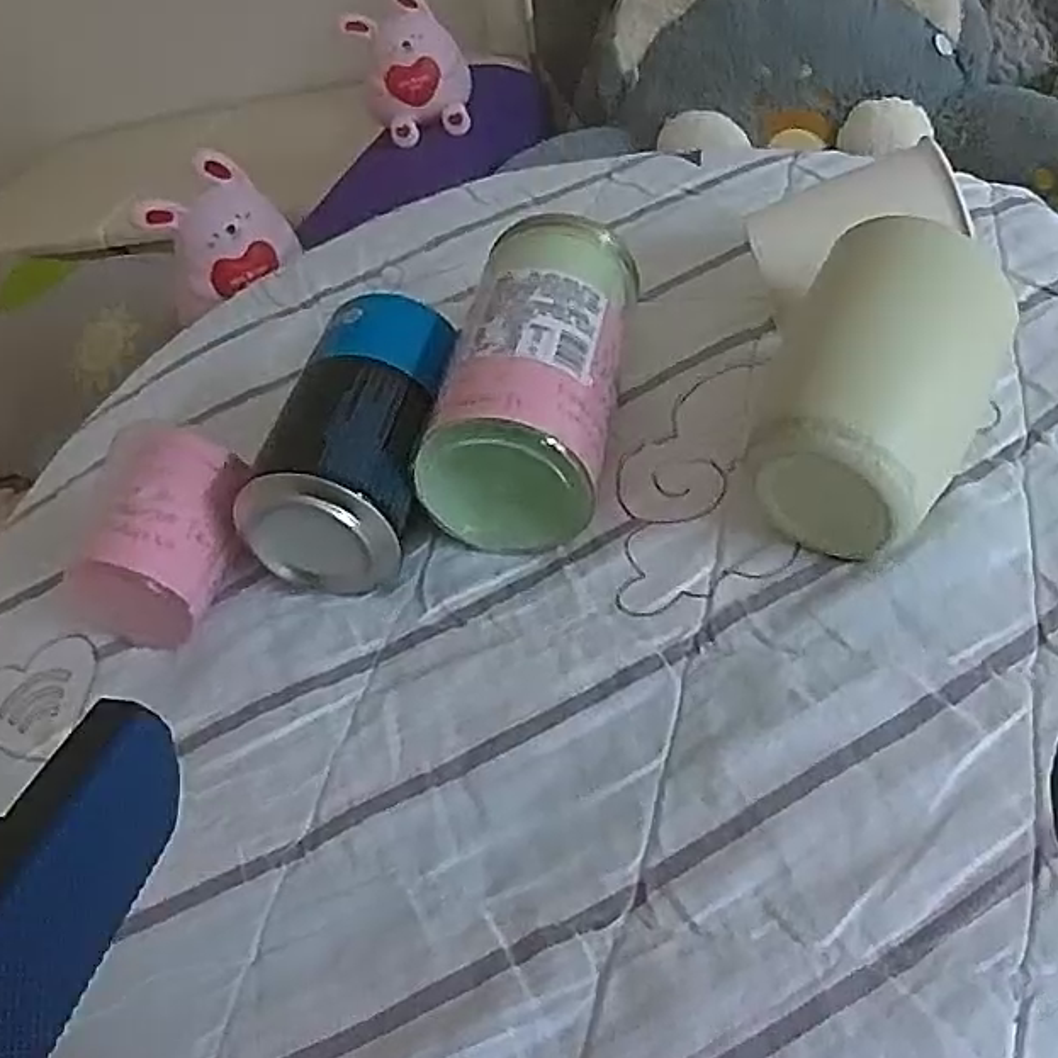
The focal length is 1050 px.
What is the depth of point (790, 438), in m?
0.323
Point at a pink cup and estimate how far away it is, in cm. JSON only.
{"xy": [162, 552], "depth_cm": 35.5}
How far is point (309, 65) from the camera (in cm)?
153.2
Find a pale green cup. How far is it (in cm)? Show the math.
Location: (897, 345)
Edges: (781, 344), (977, 430)
Span in pixels = sqrt((977 - 781)^2 + (430 - 344)^2) = 214 px
Actual span ≈ 7.1 cm
Depth = focal length * actual span / span in pixels = 1050 * 7.1 / 214 = 34.8 cm
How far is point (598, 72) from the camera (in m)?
1.088
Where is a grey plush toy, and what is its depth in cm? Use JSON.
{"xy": [868, 46], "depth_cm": 94.0}
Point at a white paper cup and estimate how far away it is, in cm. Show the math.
Location: (906, 184)
Edges: (761, 269), (953, 178)
Span in pixels = sqrt((953 - 761)^2 + (269 - 178)^2) = 212 px
Actual span ≈ 8.6 cm
Depth = focal length * actual span / span in pixels = 1050 * 8.6 / 212 = 42.6 cm
